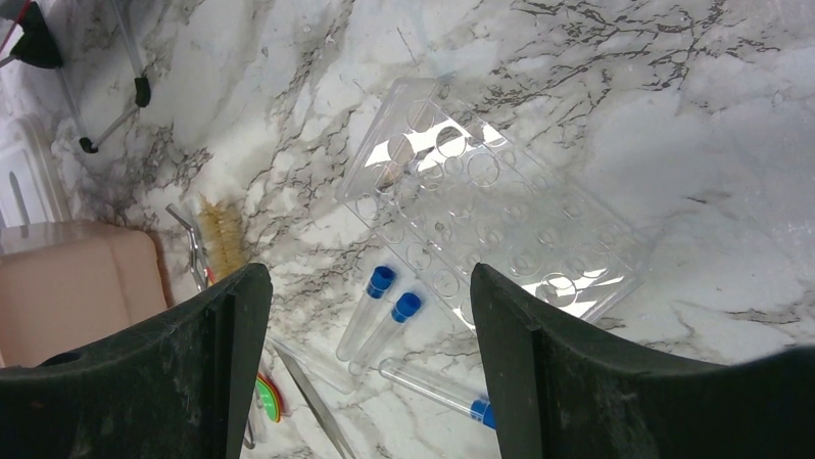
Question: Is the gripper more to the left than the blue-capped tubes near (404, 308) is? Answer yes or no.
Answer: Yes

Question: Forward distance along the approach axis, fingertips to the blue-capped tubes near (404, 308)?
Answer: 4.7 centimeters

